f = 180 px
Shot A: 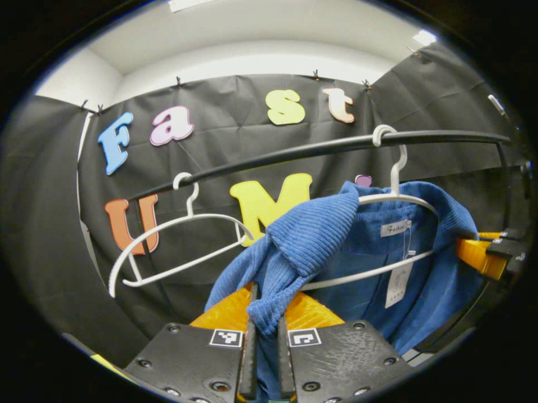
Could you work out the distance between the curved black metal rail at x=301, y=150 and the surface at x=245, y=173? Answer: Close to 51.0 centimetres.
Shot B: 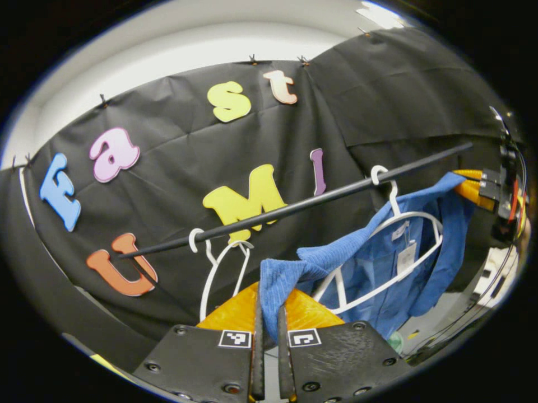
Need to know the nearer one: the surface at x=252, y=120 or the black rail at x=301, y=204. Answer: The black rail at x=301, y=204, I think.
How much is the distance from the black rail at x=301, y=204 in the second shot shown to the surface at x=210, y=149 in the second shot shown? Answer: Roughly 52.8 centimetres.
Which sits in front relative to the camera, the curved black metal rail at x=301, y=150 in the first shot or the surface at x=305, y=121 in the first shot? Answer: The curved black metal rail at x=301, y=150 in the first shot is closer to the camera.
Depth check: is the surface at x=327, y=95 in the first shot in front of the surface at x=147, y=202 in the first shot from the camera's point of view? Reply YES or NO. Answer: NO
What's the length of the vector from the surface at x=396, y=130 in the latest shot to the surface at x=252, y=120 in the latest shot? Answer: Estimated: 67.2 centimetres.
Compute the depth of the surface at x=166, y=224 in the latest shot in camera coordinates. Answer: Roughly 59.2 centimetres.
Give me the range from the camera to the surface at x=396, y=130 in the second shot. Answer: That's 61.7 centimetres.
